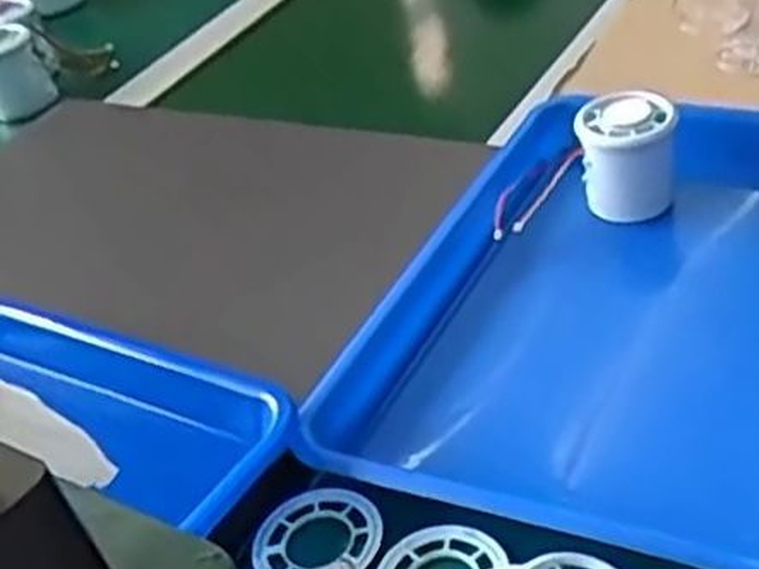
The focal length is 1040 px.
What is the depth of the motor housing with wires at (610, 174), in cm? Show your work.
Edge pixels: (494, 209), (673, 186)
Real size ≈ 10.2 cm
Apparent size = √((673 − 494)² + (209 − 186)²) = 180 px
Distance = focal length × real size / apparent size = 1040 × 10.2 / 180 = 58.9 cm
